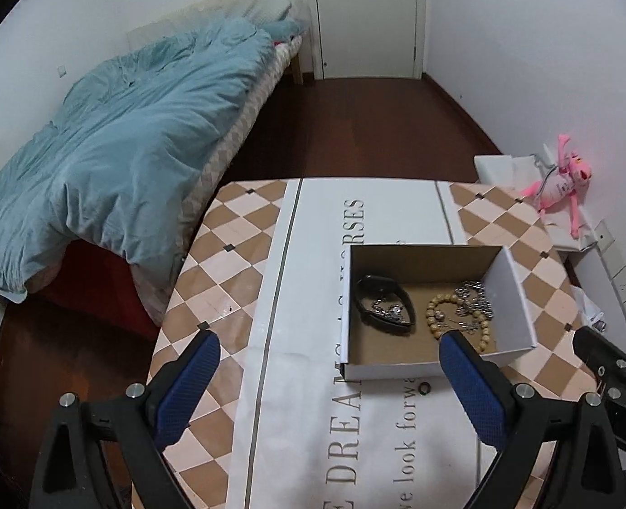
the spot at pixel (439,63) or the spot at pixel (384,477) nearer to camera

the spot at pixel (384,477)

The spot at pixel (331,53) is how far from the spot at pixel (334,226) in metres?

2.18 meters

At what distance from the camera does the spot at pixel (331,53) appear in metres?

1.85 meters

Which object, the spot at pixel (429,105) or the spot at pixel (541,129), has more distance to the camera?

the spot at pixel (429,105)

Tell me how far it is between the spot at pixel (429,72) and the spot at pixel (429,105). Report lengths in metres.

0.55 meters

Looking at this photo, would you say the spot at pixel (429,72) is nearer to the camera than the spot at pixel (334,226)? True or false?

false

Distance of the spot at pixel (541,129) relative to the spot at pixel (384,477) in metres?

1.20 meters

